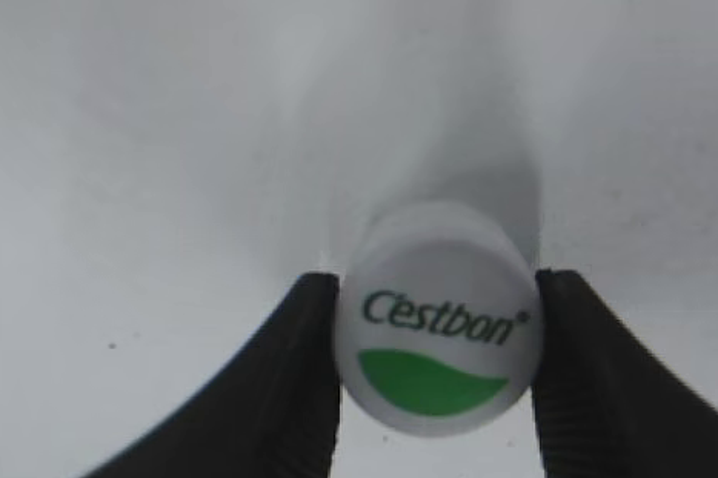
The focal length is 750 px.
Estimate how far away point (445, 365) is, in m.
0.11
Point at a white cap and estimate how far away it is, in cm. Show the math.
Location: (440, 337)
Edges: (438, 200), (438, 435)
Span in pixels = 435 - 200 = 235 px
True span: about 3.4 cm
Depth = focal length * true span / span in pixels = 750 * 3.4 / 235 = 10.9 cm
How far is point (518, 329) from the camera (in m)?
0.10
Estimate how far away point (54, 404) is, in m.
0.13
